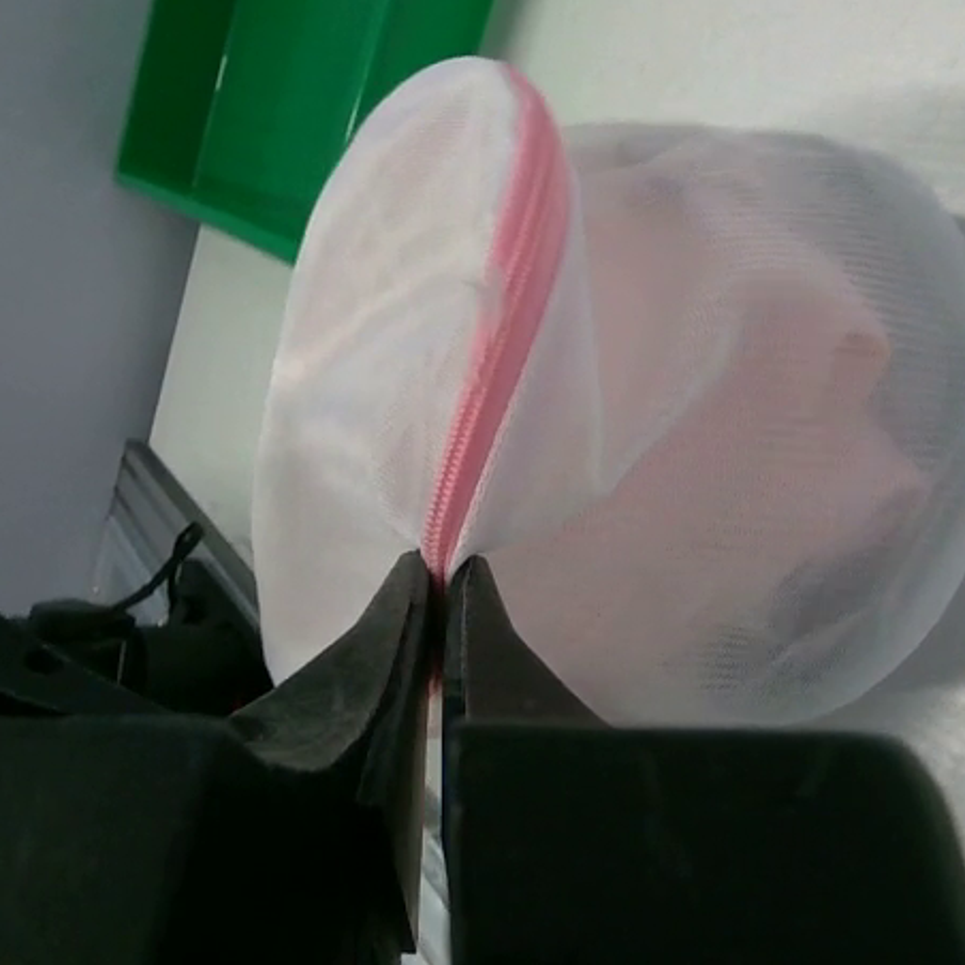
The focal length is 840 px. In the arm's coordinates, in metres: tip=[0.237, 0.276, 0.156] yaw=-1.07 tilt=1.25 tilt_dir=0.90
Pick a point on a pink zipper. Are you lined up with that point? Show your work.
Pink zipper: pixel (532, 227)
Spot straight below the gripper: (536, 578)
Offset right in the image ≈ 0.026 m
Offset up in the image ≈ 0.055 m
Image right, in the arm's axes = (cos(yaw), sin(yaw)) = (cos(-1.07), sin(-1.07)) = (0.480, -0.877)
Image up, in the arm's axes = (-sin(yaw), cos(yaw)) = (0.877, 0.480)
Move = offset right × image right + offset up × image up = 0.026 × (0.480, -0.877) + 0.055 × (0.877, 0.480) = (0.061, 0.004) m
Target = tip + move = (0.237, 0.276) + (0.061, 0.004) = (0.298, 0.280) m
Length of the move = √(0.061² + 0.004²) = 0.061 m
Lined up (within 0.02 m)? 0.061 ≥ 0.02, so no
